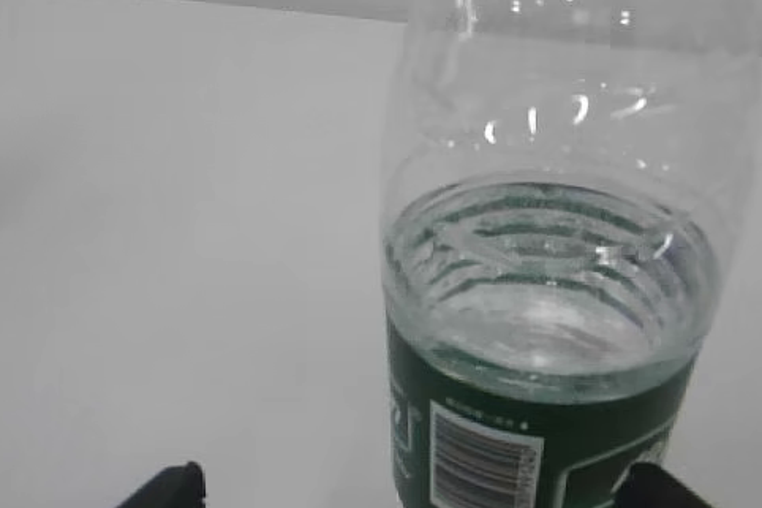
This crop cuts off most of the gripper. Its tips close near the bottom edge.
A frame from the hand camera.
how much do we translate the arm in the plane perpendicular to the gripper's axis to target the bottle located at <568, 151>
(in centimetres) No need to be exact.
right 8; up 1
Estimate how much forward motion is left before the fingertips draw level with the bottle located at <568, 151>. (in centimetres) No need to be exact. Leave out the unit.
24
